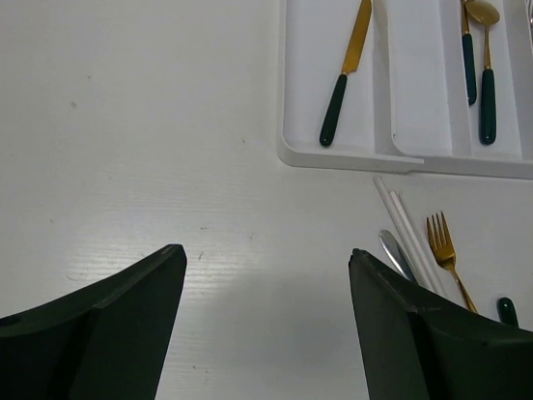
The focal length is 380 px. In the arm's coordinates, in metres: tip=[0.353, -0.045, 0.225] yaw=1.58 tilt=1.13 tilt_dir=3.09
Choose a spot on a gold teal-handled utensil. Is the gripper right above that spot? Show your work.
Gold teal-handled utensil: pixel (483, 12)
Spot straight below the gripper: (247, 285)
Offset right in the picture ~ 0.256 m
Offset up in the picture ~ 0.304 m
Picture right, in the arm's axes = (cos(yaw), sin(yaw)) = (cos(1.58), sin(1.58)) = (-0.009, 1.000)
Picture up, in the arm's axes = (-sin(yaw), cos(yaw)) = (-1.000, -0.009)
Move = offset right * picture right + offset up * picture up = 0.256 * (-0.009, 1.000) + 0.304 * (-1.000, -0.009) = (-0.306, 0.253) m
Target = tip + move = (0.353, -0.045) + (-0.306, 0.253) = (0.047, 0.208) m
Distance to move = sqrt((-0.306)**2 + 0.253**2) = 0.397 m
Lined up (within 0.02 m)? 0.397 >= 0.02, so no
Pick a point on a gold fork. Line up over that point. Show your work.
Gold fork: pixel (439, 239)
Spot straight below the gripper: (247, 285)
Offset right in the picture ~ 0.189 m
Offset up in the picture ~ 0.047 m
Picture right, in the arm's axes = (cos(yaw), sin(yaw)) = (cos(1.58), sin(1.58)) = (-0.009, 1.000)
Picture up, in the arm's axes = (-sin(yaw), cos(yaw)) = (-1.000, -0.009)
Move = offset right * picture right + offset up * picture up = 0.189 * (-0.009, 1.000) + 0.047 * (-1.000, -0.009) = (-0.049, 0.189) m
Target = tip + move = (0.353, -0.045) + (-0.049, 0.189) = (0.304, 0.144) m
Distance to move = sqrt((-0.049)**2 + 0.189**2) = 0.195 m
Lined up to begin with (within 0.02 m)? 0.195 >= 0.02, so no
